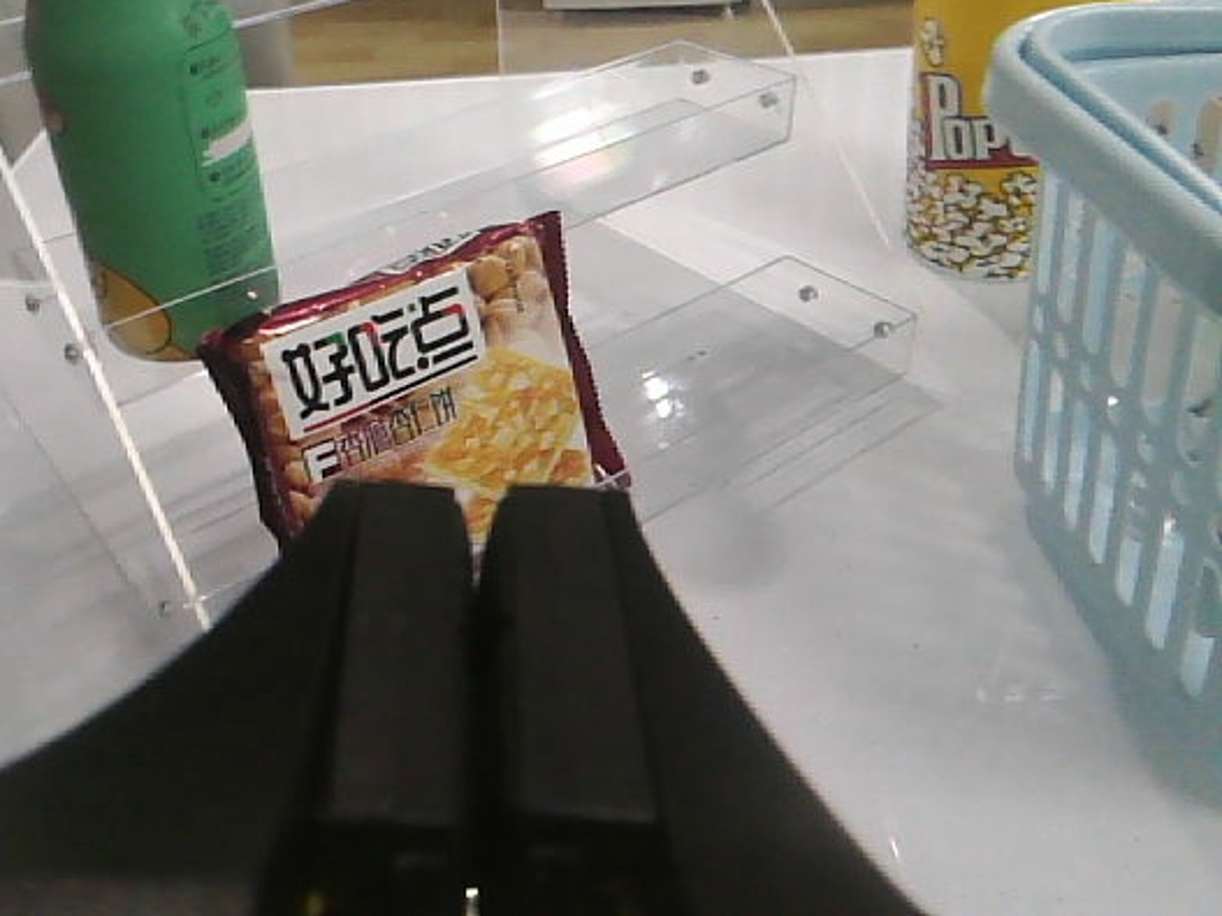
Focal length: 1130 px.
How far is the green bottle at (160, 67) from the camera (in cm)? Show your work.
Actual span ≈ 6.5 cm
Edges: (37, 98), (237, 48)
Span in pixels = √((237 − 37)² + (98 − 48)²) = 206 px
Distance = focal length × actual span / span in pixels = 1130 × 6.5 / 206 = 35.7 cm
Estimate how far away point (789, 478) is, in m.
0.48
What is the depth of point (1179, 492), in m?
0.33
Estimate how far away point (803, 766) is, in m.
0.36
